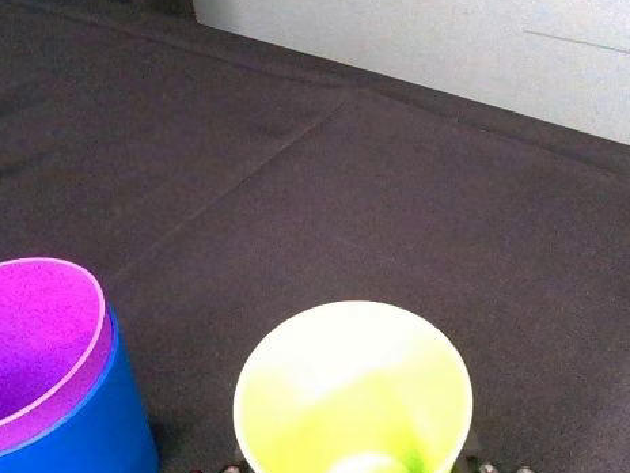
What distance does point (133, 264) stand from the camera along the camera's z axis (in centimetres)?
30.6

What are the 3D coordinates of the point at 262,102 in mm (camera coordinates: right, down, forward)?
(-42, -107, 436)

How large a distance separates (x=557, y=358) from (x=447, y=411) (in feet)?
0.372

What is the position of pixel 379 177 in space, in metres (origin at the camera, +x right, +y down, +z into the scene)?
(0.042, -0.038, 0.353)

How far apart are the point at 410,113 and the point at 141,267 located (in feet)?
0.749

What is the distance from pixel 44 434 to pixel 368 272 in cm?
18.4

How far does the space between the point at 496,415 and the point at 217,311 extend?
0.143m

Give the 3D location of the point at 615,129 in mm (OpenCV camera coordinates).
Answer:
(348, -123, 617)

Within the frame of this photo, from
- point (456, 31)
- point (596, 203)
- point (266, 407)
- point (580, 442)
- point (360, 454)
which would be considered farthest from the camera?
point (456, 31)

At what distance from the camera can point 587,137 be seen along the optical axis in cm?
37.0

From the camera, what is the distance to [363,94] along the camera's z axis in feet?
1.424

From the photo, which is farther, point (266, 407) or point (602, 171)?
point (602, 171)

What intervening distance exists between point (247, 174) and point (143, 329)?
0.445 feet

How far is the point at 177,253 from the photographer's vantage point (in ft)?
1.019

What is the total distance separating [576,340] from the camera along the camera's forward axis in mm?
248

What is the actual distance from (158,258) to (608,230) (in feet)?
0.846

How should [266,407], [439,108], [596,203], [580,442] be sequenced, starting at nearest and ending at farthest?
[266,407] < [580,442] < [596,203] < [439,108]

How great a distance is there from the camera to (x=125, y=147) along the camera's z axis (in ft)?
1.310

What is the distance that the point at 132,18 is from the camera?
592 mm

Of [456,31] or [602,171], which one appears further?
[456,31]

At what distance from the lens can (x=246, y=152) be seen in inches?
15.09

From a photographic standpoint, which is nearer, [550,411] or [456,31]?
[550,411]

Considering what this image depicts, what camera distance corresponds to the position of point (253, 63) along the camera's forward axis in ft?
1.608
